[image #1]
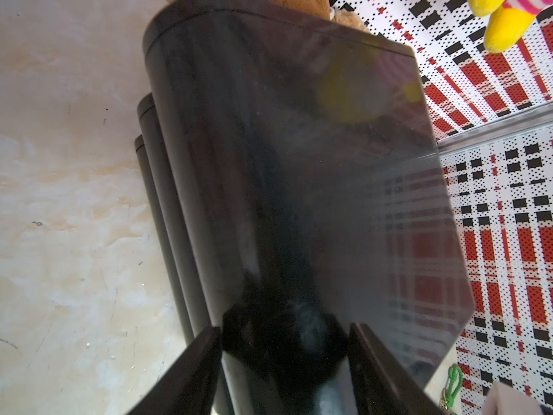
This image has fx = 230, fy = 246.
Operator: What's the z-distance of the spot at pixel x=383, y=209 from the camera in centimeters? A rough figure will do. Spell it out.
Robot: Thirteen centimetres
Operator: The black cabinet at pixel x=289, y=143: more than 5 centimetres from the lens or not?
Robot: Yes
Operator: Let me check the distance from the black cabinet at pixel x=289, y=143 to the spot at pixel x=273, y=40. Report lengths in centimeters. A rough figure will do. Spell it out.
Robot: Five centimetres
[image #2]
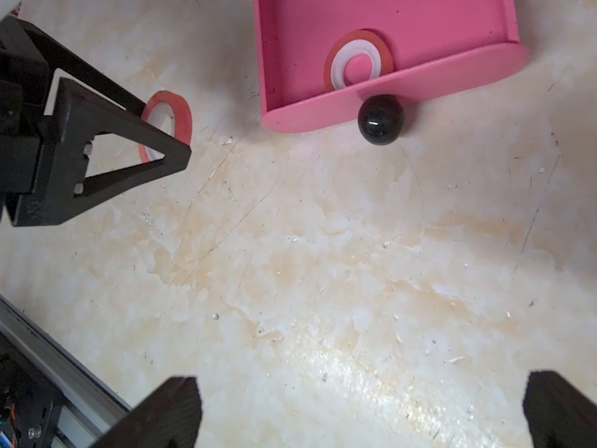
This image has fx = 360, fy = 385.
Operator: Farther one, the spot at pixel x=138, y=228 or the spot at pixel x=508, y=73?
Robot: The spot at pixel x=138, y=228
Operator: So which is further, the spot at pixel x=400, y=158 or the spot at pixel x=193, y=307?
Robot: The spot at pixel x=193, y=307
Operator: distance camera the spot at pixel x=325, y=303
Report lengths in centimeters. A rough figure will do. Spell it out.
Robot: Twenty-seven centimetres
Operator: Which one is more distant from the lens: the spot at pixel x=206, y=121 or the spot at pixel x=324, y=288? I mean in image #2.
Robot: The spot at pixel x=206, y=121
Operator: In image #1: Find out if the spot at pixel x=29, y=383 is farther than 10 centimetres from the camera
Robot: Yes
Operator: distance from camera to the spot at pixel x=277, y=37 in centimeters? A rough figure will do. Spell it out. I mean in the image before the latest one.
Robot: Eleven centimetres
